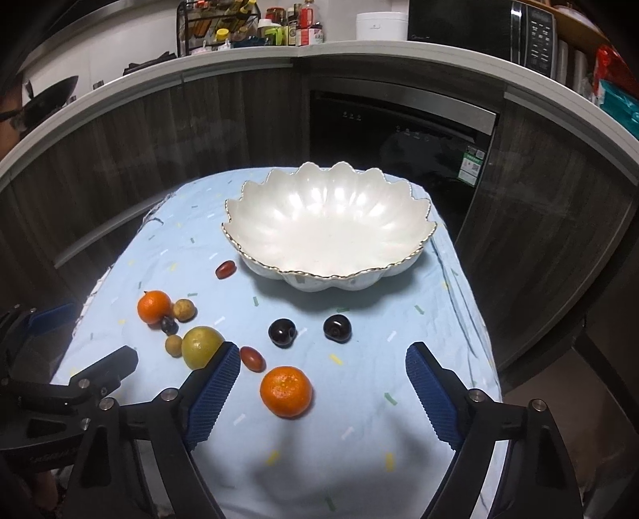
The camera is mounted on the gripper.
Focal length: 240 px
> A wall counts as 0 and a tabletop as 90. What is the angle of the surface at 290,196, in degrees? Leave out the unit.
40
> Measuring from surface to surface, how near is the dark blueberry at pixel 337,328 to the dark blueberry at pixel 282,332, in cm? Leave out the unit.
3
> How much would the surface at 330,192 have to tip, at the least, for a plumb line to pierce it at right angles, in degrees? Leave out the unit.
48
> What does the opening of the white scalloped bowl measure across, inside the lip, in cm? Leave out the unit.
27
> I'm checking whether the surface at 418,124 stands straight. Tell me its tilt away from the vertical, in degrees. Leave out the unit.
1
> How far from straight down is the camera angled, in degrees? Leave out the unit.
49
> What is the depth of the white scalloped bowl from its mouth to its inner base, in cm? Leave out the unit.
6
